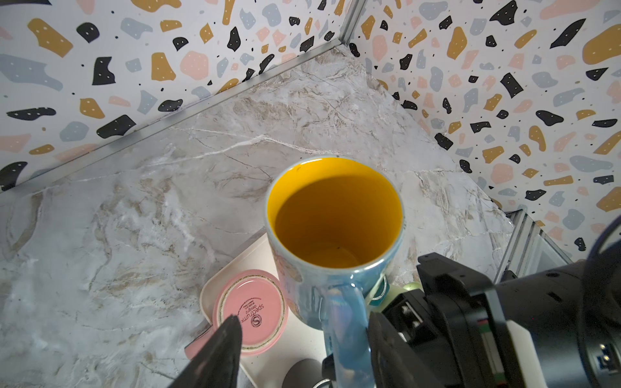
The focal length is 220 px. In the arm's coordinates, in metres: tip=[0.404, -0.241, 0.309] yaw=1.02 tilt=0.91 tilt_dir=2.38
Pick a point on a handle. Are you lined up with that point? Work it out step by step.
Handle: at (346, 321)
Going straight down, the gripper lands at: (263, 315)
Error right in the picture ≈ 0.022 m
Error up in the picture ≈ 0.003 m
Picture right, in the arm's axes = (cos(yaw), sin(yaw)) = (cos(1.02), sin(1.02)) = (0.523, 0.852)
Picture up, in the arm's axes = (-sin(yaw), cos(yaw)) = (-0.852, 0.523)
Move = error right × picture right + error up × picture up = 0.022 × (0.523, 0.852) + 0.003 × (-0.852, 0.523) = (0.009, 0.020) m
Target = tip + move = (0.404, -0.241) + (0.009, 0.020) = (0.413, -0.221) m
Distance to move = √(0.009² + 0.020²) = 0.022 m
Lined up (within 0.02 m)? 0.022 ≥ 0.02, so no
